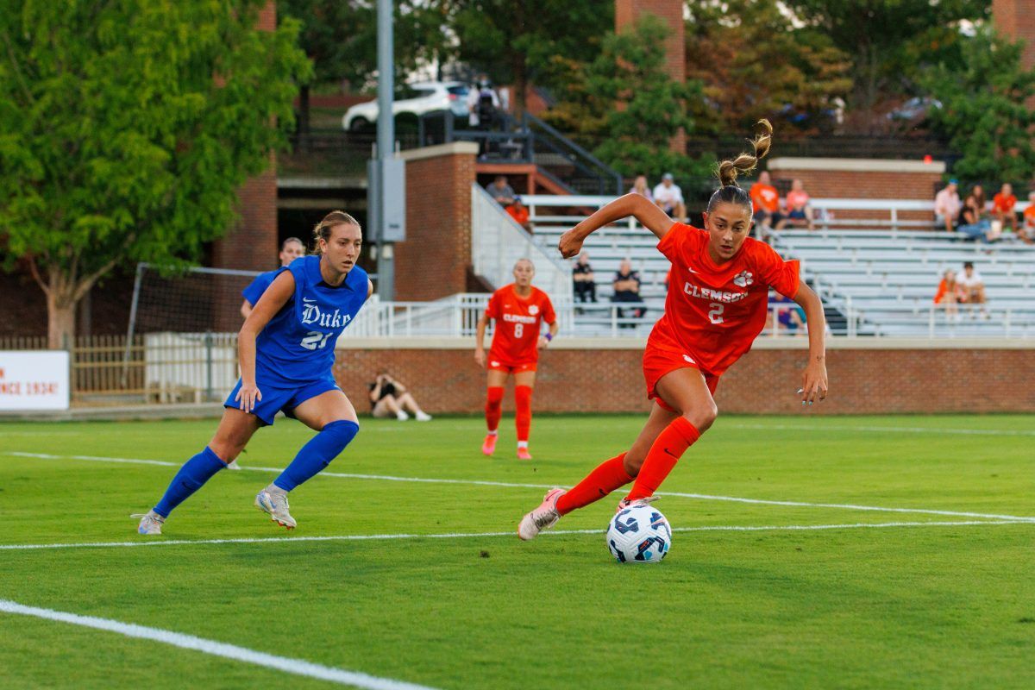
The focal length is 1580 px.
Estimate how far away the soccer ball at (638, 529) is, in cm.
775.0
